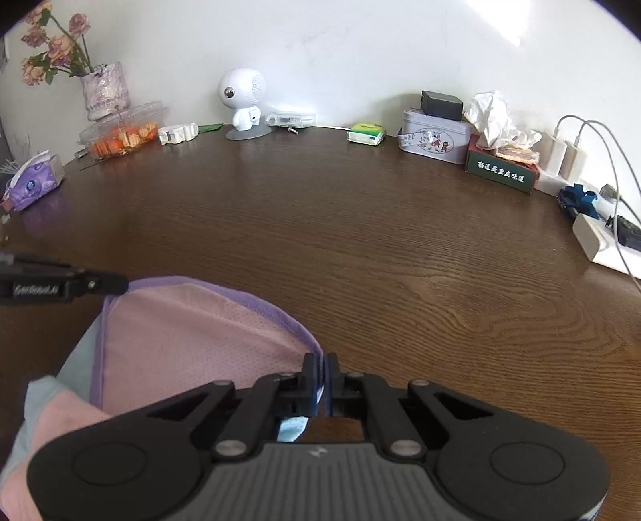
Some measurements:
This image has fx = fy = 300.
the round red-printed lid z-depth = Not in the image
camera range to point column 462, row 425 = 6.0cm
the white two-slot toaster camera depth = Can't see any white two-slot toaster
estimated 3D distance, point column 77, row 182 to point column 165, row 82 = 32.5cm
